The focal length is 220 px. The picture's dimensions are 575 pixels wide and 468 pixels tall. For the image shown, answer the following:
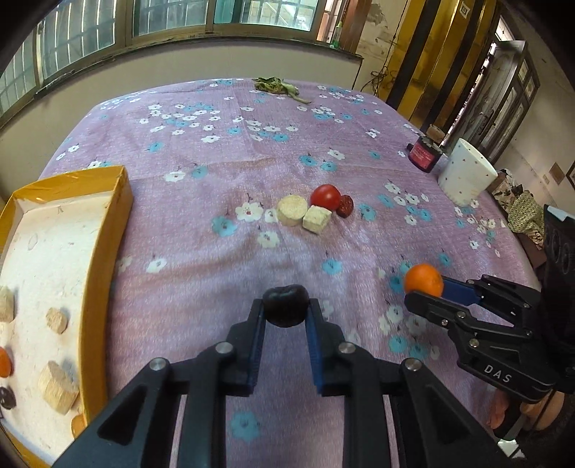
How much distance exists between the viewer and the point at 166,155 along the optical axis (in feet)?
0.808

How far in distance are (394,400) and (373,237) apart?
0.608 feet

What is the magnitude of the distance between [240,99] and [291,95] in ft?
0.400

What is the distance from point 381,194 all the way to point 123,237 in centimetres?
30.8

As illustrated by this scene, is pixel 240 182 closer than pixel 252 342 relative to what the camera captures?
No

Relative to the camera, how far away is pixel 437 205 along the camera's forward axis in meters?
0.295

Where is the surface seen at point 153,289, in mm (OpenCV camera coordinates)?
(-106, 34, 156)

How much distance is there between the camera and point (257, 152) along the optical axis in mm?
270

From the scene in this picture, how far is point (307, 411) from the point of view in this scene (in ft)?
0.417

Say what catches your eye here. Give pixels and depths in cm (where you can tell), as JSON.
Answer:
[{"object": "yellow tray", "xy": [108, 230], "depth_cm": 14.3}, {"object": "dark plum", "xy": [286, 304], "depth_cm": 11.2}, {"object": "table", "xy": [223, 151], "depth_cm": 26.3}, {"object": "small orange fruit", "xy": [4, 362]}, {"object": "dark round fruit", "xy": [6, 398]}]

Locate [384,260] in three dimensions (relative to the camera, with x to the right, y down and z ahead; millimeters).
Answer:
(104, 13, 212)

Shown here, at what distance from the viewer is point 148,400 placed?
4.7cm

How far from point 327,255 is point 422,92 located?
4.529 feet

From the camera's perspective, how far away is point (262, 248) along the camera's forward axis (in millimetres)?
194

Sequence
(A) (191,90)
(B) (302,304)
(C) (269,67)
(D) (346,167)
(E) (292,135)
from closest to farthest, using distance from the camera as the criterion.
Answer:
(B) (302,304)
(D) (346,167)
(E) (292,135)
(A) (191,90)
(C) (269,67)

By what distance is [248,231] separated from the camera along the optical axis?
200mm

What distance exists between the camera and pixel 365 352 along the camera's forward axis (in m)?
0.075

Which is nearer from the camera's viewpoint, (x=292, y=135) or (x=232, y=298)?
(x=232, y=298)
